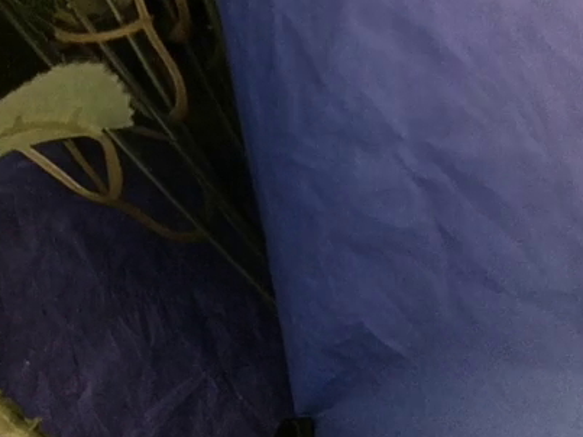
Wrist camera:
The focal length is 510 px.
the point at 472,36 to the point at 407,272 dist (millimetres) ... 44
Euclidean distance the point at 479,217 to the point at 453,304 (millimetres) ... 16
the point at 469,119 distance from lens (millimetres) ... 84
depth reading for the point at 472,36 (millimetres) ... 83
depth reading for the point at 407,272 (millimetres) ... 89
camera-to-point at 538,103 distance (millimetres) ... 81
the point at 453,304 depth estimate (millimetres) ... 85
